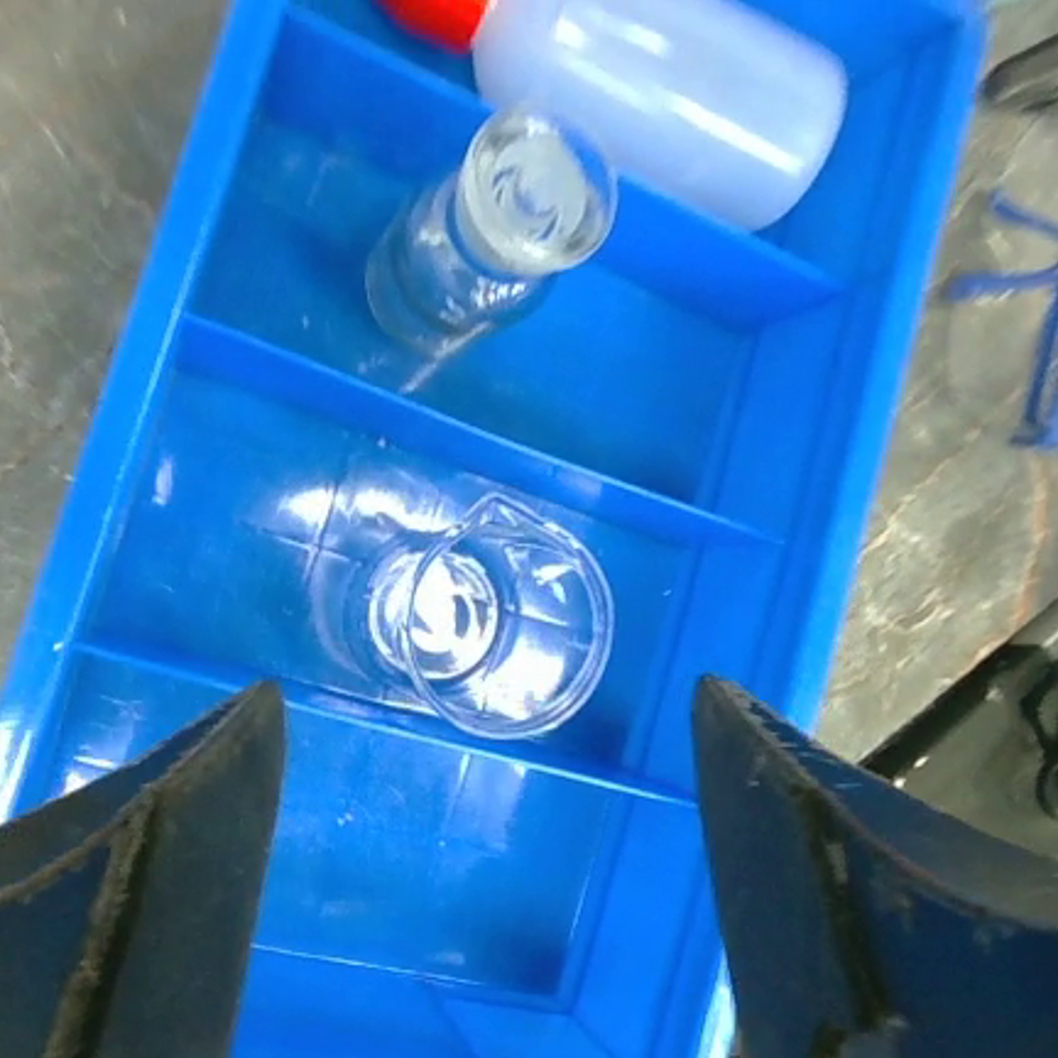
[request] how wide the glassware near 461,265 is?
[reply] About 3.7 cm.
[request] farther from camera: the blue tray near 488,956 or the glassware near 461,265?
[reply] The blue tray.
